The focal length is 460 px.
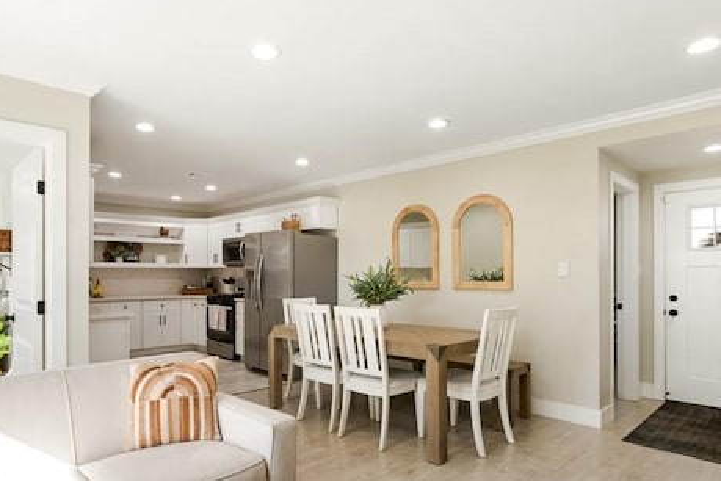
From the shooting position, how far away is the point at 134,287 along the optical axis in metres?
7.13

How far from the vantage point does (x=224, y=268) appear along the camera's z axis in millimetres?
7732

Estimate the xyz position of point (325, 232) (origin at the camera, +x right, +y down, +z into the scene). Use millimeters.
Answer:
(-481, -89, 6009)

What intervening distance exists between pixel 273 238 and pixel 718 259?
439cm

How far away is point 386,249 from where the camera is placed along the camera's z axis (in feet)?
17.4

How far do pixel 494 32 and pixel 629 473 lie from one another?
268 cm

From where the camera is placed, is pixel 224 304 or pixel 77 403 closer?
pixel 77 403

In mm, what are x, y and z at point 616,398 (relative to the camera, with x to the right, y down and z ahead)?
(2474, 1558, 4682)

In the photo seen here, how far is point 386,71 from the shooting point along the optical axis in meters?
2.89

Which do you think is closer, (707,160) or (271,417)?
(271,417)

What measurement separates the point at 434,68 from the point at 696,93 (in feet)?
6.07

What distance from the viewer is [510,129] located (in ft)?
13.3

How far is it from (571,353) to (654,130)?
1.79 metres

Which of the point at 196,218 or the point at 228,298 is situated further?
the point at 196,218

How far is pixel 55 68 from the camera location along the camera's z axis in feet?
8.69

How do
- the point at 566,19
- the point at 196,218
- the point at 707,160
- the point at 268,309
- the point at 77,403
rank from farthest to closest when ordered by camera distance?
the point at 196,218 > the point at 268,309 > the point at 707,160 > the point at 566,19 > the point at 77,403

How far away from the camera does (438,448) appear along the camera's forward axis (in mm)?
2936

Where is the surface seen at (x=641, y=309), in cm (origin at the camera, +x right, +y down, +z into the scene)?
(272, 69, 477)

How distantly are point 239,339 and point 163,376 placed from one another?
422cm

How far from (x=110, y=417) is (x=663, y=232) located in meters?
4.91

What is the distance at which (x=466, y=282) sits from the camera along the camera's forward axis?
4.60 metres

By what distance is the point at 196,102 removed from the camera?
327 cm

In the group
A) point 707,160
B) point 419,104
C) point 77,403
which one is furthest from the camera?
point 707,160
